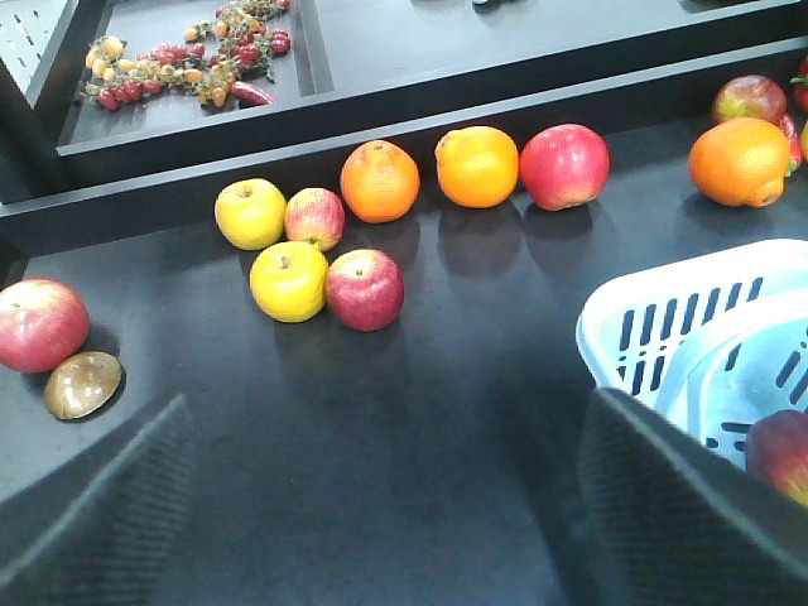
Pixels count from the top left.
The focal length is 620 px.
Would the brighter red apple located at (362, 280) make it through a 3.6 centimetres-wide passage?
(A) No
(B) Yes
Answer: (A) No
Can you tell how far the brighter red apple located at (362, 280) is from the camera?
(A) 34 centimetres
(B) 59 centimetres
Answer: (B) 59 centimetres
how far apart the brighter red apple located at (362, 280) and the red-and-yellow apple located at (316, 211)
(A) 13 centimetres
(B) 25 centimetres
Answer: (A) 13 centimetres
